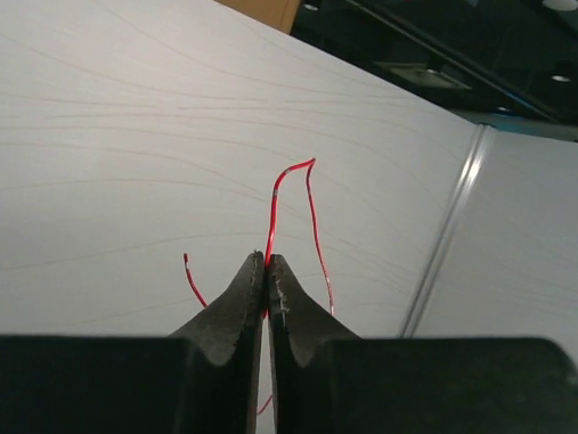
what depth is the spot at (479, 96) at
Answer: It's about 421 centimeters away.
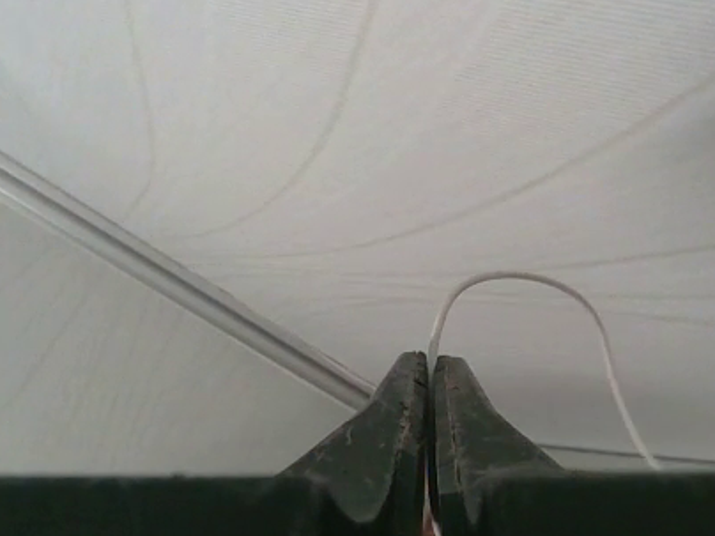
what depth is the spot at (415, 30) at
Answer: It's about 26 centimeters away.
